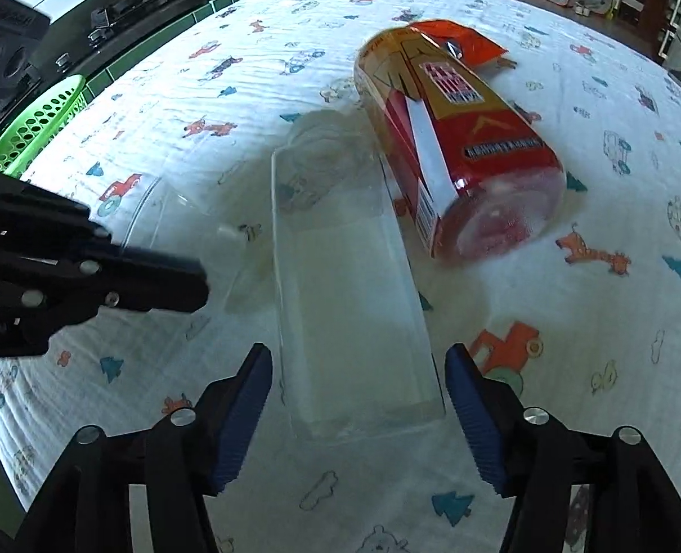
Prompt: In this picture, how far from the camera is the cloth-covered table at pixel (639, 217)?
Response: 0.165 meters.

Prompt: In this picture, how far from the camera is pixel (569, 418)?
Response: 0.126 meters.

Prompt: In this picture, how far from the camera is pixel (315, 116)?
Response: 0.232 meters.

Prompt: In this picture, how far from the camera is pixel (549, 64)?
Response: 0.248 meters.

Prompt: In this picture, how far from the camera is pixel (124, 155)?
Response: 0.251 meters.

Prompt: In this picture, how far from the camera is pixel (323, 238)?
Response: 0.180 meters.

Prompt: Let me know the depth of pixel (370, 70).
Response: 0.172 meters.

